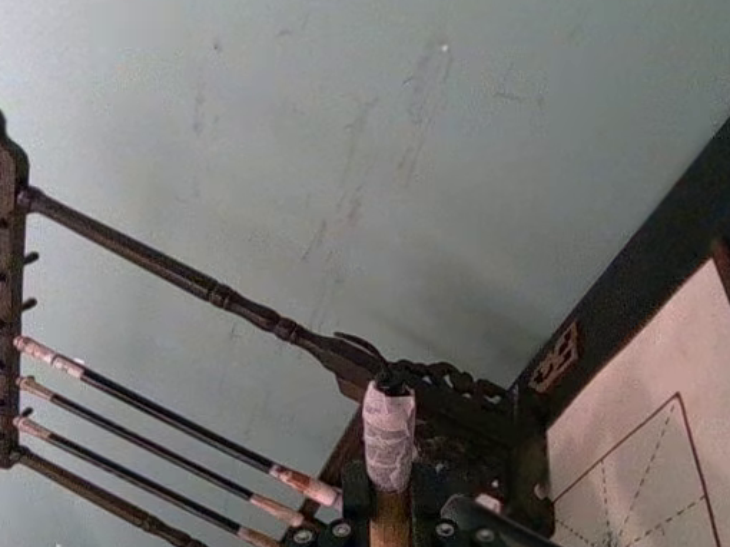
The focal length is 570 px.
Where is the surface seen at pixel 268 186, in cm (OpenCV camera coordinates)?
(-6.8, -6.1, 40.0)

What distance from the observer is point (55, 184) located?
444 millimetres

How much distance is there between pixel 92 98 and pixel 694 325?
394mm

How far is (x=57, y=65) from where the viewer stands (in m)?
0.390

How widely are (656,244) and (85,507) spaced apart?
2.406 ft

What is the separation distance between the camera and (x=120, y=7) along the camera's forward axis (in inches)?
14.12

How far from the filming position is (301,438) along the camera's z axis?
53.4 cm

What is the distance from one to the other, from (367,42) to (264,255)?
17.5 cm

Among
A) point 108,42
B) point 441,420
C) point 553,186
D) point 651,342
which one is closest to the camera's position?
point 651,342

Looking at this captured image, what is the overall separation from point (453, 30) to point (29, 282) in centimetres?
42.8

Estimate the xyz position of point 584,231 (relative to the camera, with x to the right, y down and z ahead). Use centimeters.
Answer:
(13.9, -2.7, 35.8)

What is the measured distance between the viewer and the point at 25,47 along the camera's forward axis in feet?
1.277

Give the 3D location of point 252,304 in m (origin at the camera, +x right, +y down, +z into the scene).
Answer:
(-0.062, 0.017, 0.313)

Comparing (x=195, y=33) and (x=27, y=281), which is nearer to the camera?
(x=195, y=33)

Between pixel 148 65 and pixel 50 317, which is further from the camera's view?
pixel 50 317

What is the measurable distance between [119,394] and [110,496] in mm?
143

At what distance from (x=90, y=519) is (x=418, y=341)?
22.27 inches

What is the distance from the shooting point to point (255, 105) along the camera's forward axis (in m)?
0.370

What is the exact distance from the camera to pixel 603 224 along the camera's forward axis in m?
0.352

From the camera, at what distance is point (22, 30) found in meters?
0.383

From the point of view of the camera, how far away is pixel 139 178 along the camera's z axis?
0.422 m

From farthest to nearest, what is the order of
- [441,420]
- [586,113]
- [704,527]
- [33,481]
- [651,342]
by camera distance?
[33,481] → [586,113] → [441,420] → [651,342] → [704,527]

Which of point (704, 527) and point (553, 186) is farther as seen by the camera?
point (553, 186)
